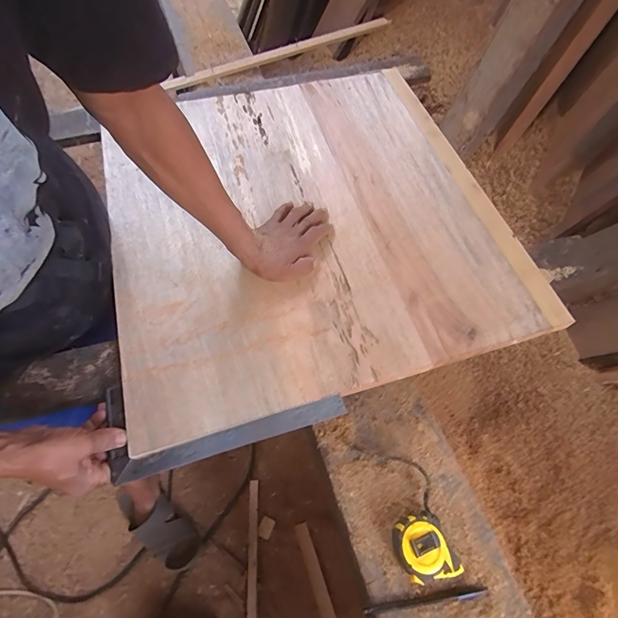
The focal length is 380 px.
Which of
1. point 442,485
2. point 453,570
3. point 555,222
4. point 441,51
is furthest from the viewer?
point 441,51

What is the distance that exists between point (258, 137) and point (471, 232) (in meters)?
0.438

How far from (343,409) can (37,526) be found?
1.015m

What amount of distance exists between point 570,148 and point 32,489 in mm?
1632

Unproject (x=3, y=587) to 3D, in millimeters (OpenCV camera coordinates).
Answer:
(-761, 693, 938)

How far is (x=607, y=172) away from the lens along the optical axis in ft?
2.743

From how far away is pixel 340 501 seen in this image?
0.495 metres

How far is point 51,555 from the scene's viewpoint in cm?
96.5

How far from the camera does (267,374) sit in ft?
1.700

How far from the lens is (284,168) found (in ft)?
2.306

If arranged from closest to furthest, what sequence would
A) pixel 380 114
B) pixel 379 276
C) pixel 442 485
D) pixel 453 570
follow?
pixel 453 570 < pixel 442 485 < pixel 379 276 < pixel 380 114

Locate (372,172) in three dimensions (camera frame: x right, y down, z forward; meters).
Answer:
(0.118, -0.255, 0.700)

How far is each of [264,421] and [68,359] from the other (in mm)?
306

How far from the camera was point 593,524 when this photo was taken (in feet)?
2.628

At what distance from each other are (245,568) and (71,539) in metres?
0.461

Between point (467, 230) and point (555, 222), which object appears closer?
point (467, 230)

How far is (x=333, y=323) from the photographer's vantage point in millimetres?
559

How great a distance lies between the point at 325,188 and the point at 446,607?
24.84 inches

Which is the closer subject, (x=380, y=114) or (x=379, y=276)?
(x=379, y=276)

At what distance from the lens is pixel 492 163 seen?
0.987 m

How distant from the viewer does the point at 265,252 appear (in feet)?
1.839

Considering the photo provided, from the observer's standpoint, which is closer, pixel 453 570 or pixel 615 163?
pixel 453 570

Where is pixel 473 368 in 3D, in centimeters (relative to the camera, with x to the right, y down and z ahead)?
(41.5, 14.9, 94.6)
